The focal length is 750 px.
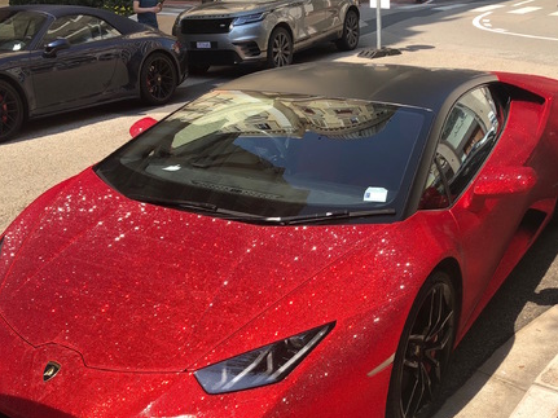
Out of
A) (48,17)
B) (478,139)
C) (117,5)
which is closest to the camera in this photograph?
(478,139)

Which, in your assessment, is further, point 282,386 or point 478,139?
point 478,139

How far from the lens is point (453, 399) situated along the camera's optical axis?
11.2 ft

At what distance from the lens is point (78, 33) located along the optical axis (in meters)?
9.31

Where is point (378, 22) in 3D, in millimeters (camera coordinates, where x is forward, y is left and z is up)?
(13729, -1809, 3380)

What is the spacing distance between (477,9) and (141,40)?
16.5m

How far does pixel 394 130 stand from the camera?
361 cm

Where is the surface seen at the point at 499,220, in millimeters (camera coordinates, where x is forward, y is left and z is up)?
(3890, -1142, -60)

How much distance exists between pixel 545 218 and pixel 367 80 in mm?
1632

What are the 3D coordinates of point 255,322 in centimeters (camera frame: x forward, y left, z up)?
(262, 8, -40)

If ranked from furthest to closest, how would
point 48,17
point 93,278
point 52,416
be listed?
point 48,17, point 93,278, point 52,416

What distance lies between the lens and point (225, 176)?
11.4ft

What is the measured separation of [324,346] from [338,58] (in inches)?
473

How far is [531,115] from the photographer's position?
189 inches

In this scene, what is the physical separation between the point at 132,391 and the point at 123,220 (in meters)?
1.03

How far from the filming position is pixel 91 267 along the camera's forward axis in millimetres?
3005

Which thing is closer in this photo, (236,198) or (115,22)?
(236,198)

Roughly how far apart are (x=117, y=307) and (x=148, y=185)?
92 cm

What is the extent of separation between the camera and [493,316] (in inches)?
167

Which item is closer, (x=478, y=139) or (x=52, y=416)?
(x=52, y=416)

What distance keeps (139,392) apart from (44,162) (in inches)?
217

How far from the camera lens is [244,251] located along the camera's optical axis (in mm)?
2963

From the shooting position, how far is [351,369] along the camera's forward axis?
8.49ft
